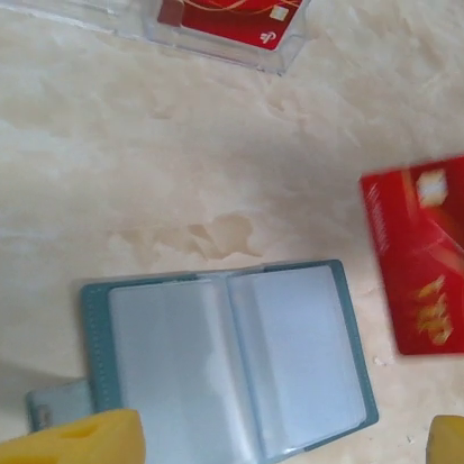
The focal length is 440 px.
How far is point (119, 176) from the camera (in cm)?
22.5
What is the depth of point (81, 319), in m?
0.198
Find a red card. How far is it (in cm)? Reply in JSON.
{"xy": [445, 253], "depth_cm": 16.9}
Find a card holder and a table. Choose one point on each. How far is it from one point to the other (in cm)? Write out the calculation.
Card holder: at (228, 376), depth: about 21.9 cm
Table: at (65, 169), depth: about 21.1 cm
Offset in the image plane: about 12.8 cm
Depth offset = 21.9 - 21.1 = 0.8 cm
Total distance = sqrt(offset in the image plane^2 + depth offset^2) = sqrt(12.8^2 + 0.8^2) = 12.8 cm
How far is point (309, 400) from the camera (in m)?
0.241
